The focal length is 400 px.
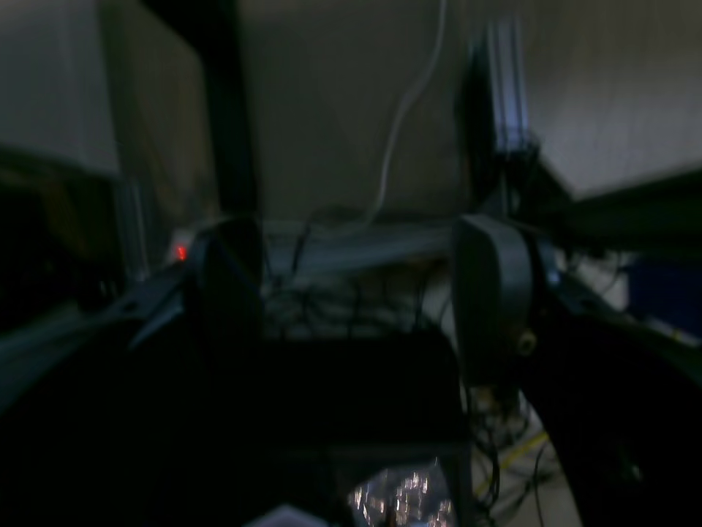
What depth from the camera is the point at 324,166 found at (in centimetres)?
70.5

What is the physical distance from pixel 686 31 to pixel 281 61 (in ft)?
2.070

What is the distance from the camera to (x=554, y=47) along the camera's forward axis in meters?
0.596

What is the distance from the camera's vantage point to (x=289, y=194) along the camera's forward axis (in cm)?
72.3

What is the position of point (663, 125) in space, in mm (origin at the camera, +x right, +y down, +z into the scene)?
(473, -208, 579)

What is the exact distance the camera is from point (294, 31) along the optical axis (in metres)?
0.692

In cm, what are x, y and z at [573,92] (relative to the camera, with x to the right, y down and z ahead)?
(34.2, -26.2, 59.6)

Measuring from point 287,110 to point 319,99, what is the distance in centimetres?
6.1

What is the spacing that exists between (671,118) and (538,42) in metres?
0.230

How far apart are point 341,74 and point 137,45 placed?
39.0 cm

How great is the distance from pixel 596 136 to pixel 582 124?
2.9 centimetres

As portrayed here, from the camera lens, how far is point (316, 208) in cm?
71.4

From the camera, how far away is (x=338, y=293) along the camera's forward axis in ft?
2.726

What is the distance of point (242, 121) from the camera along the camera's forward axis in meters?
0.726

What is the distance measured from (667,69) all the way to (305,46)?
571 mm

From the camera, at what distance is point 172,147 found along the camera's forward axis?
76.0 cm

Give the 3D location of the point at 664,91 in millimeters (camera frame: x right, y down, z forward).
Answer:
(471, -257, 575)

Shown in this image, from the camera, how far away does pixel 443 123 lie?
0.654 m
